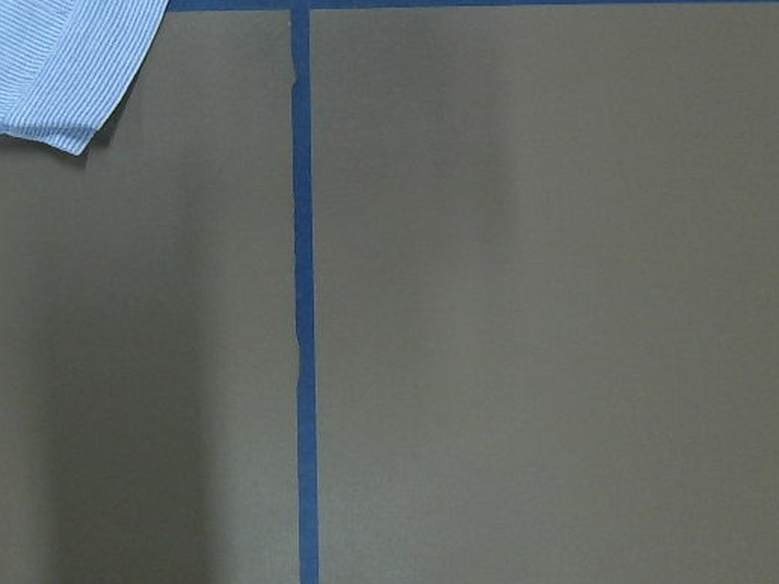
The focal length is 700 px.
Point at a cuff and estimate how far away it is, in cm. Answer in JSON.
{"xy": [85, 77], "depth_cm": 36.6}
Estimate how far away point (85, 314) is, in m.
0.369
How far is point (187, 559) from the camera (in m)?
0.367
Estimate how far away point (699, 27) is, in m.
0.375
